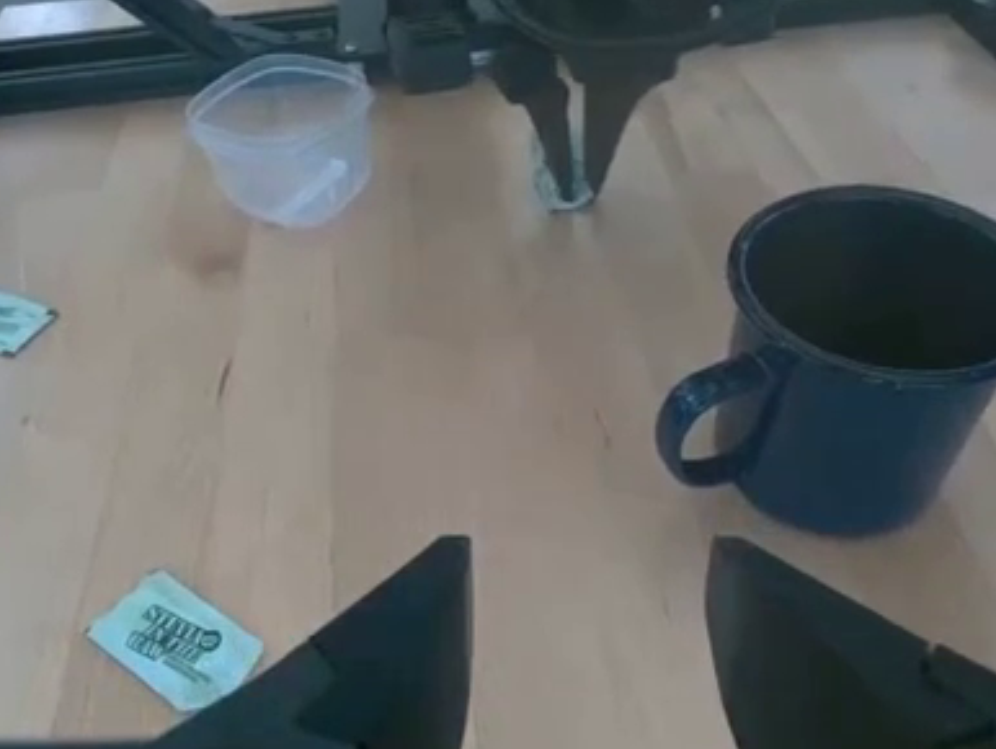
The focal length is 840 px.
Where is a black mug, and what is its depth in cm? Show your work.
Position in the image: (891, 290)
Edges: (791, 523), (931, 198)
Size in the image = √((931 - 791)² + (523 - 198)²) = 354 px
Actual size ≈ 12.7 cm
Depth = focal length × actual size / size in the image = 840 × 12.7 / 354 = 30.1 cm
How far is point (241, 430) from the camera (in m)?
0.363
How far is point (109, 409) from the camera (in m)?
0.375
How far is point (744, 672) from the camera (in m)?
0.091
